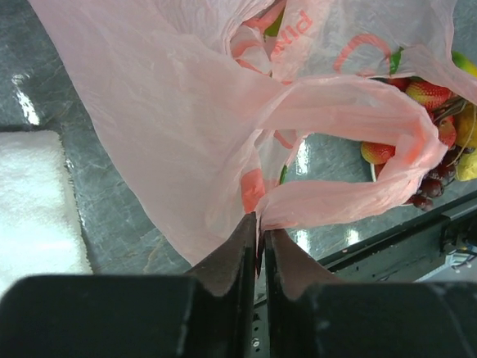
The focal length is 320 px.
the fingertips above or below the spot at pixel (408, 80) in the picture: Below.
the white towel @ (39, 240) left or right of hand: Left.
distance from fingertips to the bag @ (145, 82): 16.9 centimeters.
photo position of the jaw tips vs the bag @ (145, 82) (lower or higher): Lower.
